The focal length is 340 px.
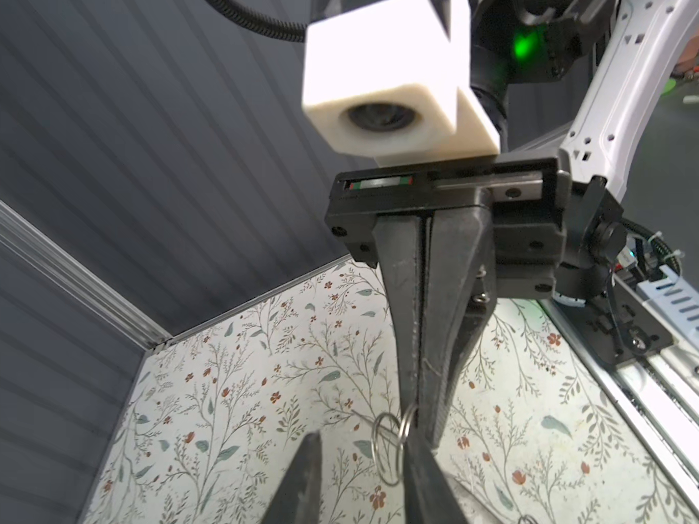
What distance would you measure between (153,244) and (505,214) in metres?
0.69

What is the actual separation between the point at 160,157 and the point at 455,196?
583mm

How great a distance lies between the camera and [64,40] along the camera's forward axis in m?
0.47

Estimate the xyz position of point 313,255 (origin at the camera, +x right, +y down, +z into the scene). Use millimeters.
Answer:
(-76, -13, 727)

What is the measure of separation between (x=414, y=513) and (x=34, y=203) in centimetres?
77.5

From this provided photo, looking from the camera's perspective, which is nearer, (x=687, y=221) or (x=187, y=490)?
(x=687, y=221)

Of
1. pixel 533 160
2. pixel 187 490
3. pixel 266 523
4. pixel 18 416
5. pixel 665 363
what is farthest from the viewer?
pixel 18 416

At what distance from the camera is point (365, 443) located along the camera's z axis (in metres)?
0.41

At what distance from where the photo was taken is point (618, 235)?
311mm

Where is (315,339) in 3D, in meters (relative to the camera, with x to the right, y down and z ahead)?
(-0.054, 0.115, 0.555)

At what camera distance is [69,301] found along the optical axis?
0.67 metres

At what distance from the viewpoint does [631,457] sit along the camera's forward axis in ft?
0.96

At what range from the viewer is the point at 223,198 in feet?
2.07

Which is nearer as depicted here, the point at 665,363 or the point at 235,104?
the point at 665,363

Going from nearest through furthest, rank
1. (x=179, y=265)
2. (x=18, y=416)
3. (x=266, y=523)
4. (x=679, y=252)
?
1. (x=266, y=523)
2. (x=679, y=252)
3. (x=18, y=416)
4. (x=179, y=265)

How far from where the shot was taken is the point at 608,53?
0.31 m

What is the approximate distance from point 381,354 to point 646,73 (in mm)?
398

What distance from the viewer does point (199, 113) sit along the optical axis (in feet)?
1.78

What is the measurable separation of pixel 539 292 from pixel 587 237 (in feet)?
0.63

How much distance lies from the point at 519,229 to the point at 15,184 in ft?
2.50

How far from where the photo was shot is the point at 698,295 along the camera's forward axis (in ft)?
1.15

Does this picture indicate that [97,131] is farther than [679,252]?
Yes

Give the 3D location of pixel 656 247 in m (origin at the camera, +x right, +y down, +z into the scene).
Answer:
(0.363, -0.016, 0.394)
